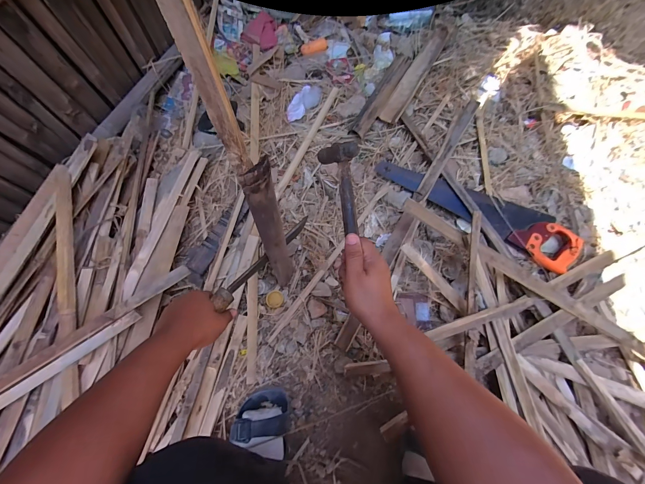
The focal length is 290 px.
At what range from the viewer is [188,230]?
0.697 meters

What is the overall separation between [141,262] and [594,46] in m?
1.391

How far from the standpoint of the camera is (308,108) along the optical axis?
2.621 feet

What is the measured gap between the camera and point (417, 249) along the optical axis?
69.6 centimetres

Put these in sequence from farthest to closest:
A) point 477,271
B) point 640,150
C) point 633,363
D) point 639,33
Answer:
point 639,33
point 640,150
point 633,363
point 477,271

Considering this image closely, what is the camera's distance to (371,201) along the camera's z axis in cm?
74.1

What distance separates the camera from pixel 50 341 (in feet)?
1.791

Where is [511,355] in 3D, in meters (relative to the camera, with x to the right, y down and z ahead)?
(0.377, 0.225, 0.578)

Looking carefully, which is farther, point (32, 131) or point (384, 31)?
point (384, 31)

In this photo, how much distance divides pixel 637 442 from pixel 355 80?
1.064m

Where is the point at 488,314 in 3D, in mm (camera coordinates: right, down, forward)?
(321, 141, 562)

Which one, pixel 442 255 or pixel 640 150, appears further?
pixel 640 150

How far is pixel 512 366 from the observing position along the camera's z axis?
0.575m

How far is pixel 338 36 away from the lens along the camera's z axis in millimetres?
912

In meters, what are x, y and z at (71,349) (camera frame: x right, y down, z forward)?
(-0.452, 0.192, 0.523)

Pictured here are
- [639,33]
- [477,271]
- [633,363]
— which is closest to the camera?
[477,271]

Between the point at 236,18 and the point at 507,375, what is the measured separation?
118.8cm

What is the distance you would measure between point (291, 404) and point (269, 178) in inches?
18.93

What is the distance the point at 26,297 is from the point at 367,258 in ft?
2.157

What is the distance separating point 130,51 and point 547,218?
111.9 cm

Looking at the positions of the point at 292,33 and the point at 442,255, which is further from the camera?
the point at 292,33

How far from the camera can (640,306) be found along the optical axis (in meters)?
0.719

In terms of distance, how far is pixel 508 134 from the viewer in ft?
2.648
